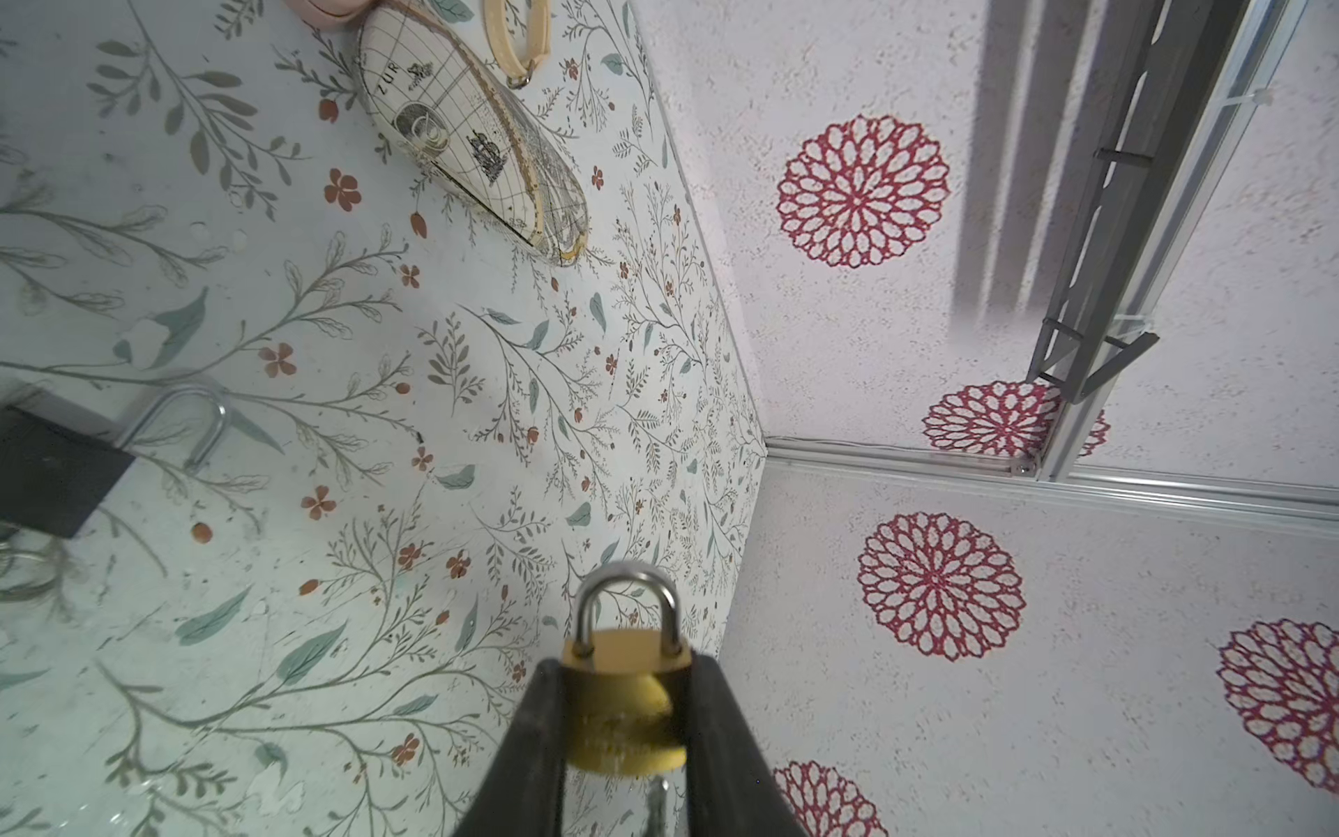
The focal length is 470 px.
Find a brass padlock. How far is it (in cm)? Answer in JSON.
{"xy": [625, 669], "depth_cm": 8.4}
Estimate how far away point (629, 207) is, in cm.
42.4
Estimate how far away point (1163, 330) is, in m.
0.490
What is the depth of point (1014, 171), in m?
0.442
